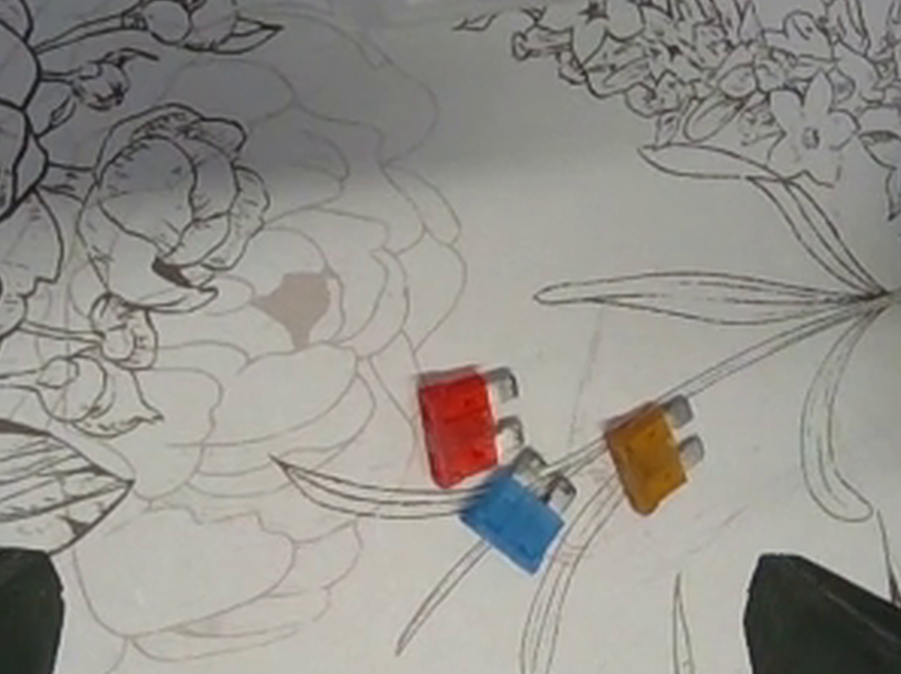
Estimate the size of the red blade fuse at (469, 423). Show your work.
Physical span ~ 1.9 cm
Opposite edges: (466, 371), (473, 474)
Apparent span = sqrt((473 - 466)**2 + (474 - 371)**2) = 103 px
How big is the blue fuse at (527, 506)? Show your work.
Physical span ~ 1.7 cm
Opposite edges: (496, 545), (550, 480)
Apparent span = sqrt((550 - 496)**2 + (545 - 480)**2) = 85 px
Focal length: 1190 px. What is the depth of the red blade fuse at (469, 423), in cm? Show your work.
Distance from the camera = focal length * physical span / apparent span = 1190 * 1.9 / 103 = 22.0 cm
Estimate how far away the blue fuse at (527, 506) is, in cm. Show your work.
Distance from the camera = focal length * physical span / apparent span = 1190 * 1.7 / 85 = 23.8 cm
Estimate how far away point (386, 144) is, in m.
0.198
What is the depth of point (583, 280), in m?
0.220
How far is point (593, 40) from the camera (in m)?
0.206
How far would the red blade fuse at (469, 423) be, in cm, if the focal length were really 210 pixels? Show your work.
Distance from the camera = focal length * physical span / apparent span = 210 * 1.9 / 103 = 3.9 cm
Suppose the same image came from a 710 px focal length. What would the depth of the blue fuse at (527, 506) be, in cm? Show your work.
Distance from the camera = focal length * physical span / apparent span = 710 * 1.7 / 85 = 14.2 cm
